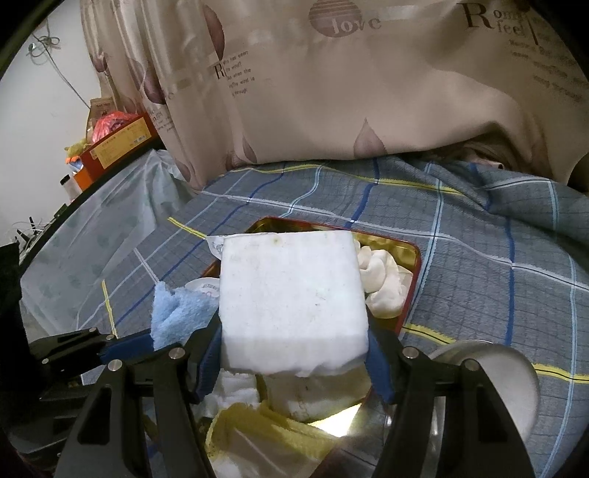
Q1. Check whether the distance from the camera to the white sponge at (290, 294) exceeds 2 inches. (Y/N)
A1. Y.

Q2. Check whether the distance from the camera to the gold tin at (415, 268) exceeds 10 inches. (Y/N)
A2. N.

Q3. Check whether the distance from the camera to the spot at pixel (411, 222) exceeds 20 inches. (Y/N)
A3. N.

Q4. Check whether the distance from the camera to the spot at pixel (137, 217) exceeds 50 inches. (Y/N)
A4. N.

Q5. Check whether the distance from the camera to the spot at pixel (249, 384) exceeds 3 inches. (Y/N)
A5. Y.

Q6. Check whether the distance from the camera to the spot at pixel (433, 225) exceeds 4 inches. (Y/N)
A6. Y.

